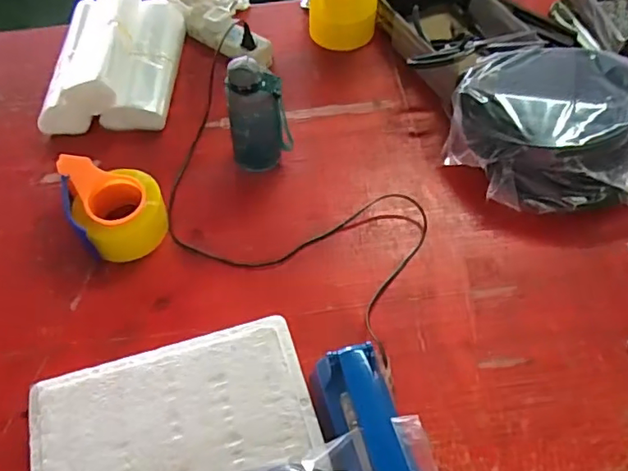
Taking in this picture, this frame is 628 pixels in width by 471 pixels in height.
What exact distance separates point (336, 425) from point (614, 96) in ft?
1.818

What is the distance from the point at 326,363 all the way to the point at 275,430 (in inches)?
3.25

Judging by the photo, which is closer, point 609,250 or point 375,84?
point 609,250

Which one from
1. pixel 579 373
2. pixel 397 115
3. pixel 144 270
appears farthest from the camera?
pixel 397 115

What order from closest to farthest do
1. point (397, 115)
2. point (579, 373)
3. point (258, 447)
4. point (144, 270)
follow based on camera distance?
1. point (258, 447)
2. point (579, 373)
3. point (144, 270)
4. point (397, 115)

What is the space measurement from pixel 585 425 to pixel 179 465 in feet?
1.420

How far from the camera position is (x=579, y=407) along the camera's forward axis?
2.032ft

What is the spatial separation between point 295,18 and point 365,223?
0.441m

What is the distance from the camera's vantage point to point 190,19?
936 millimetres

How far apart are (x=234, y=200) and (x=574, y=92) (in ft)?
1.592

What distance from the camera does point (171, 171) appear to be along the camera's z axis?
2.571 feet

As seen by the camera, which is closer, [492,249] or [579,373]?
[579,373]

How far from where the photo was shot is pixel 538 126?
726mm

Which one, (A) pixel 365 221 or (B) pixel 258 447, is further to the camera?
(A) pixel 365 221

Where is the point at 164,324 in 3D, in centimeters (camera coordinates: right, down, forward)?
(-18.6, 11.1, 67.3)

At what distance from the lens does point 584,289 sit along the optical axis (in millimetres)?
693

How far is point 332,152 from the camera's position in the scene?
821 millimetres

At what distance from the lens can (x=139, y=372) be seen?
22.43 inches

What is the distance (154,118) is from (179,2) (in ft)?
0.819

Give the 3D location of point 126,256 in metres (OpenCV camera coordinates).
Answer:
(-0.238, 0.027, 0.687)

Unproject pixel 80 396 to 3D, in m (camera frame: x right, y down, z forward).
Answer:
(-0.240, 0.165, 0.551)

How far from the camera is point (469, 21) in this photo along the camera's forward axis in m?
0.961

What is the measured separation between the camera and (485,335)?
2.189ft
